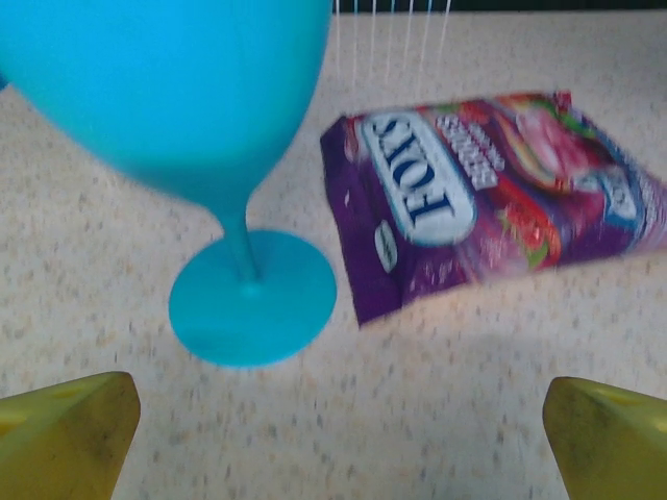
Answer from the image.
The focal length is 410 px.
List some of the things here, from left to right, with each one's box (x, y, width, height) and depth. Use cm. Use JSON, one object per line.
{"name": "blue wine glass", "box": [0, 0, 336, 367], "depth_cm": 7.9}
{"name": "purple candy bag", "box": [321, 92, 346, 233], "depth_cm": 18.3}

